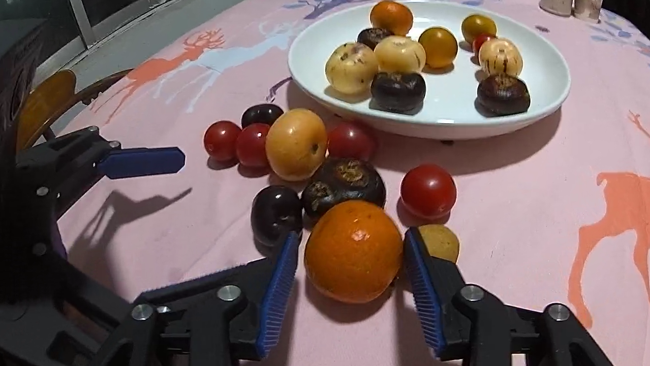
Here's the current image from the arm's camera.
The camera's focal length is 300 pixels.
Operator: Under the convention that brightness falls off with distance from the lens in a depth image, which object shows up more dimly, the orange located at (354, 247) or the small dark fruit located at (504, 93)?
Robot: the small dark fruit
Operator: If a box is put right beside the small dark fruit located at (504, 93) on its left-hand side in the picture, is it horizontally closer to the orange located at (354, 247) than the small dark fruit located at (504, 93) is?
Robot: yes
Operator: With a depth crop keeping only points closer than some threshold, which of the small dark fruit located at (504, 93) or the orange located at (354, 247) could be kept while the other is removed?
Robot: the orange
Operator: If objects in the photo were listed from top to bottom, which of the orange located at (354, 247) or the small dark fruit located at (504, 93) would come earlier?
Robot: the small dark fruit
